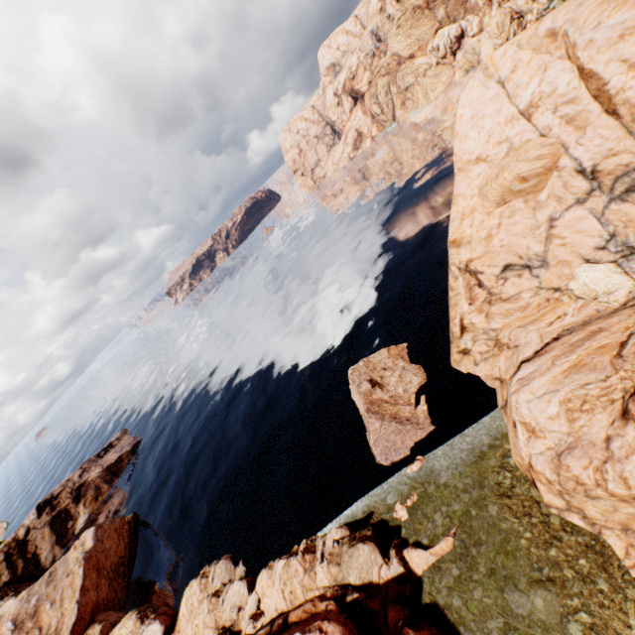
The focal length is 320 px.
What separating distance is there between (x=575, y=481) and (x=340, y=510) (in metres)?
20.3

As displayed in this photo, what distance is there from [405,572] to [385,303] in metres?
33.0

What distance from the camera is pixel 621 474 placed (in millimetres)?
13492

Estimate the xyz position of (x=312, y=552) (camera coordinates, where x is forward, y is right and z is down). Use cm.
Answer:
(2458, -42, 1816)

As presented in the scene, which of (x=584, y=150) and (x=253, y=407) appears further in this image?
(x=253, y=407)

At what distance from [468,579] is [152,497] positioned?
187 feet

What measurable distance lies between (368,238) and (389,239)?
7964mm

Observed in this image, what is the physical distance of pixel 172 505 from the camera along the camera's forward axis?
1988 inches

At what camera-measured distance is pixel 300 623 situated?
20.2m

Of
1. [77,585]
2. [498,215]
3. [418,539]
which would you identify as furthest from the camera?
[77,585]

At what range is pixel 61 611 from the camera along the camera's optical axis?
134 feet

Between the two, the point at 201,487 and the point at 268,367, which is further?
the point at 268,367

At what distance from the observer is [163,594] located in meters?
38.5

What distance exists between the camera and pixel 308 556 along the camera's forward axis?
79.7 feet

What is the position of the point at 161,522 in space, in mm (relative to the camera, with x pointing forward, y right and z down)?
(49375, -24302, 31862)

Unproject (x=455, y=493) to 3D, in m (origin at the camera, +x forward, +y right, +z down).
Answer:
(22.62, 9.86, 12.55)

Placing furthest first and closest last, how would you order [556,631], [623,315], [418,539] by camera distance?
[418,539], [623,315], [556,631]

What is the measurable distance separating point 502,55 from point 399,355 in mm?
27581

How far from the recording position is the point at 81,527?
6981cm

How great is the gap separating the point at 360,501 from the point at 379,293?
30.3 meters

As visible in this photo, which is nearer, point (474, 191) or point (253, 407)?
point (474, 191)

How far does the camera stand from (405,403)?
32500 mm

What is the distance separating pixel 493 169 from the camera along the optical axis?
25516 mm
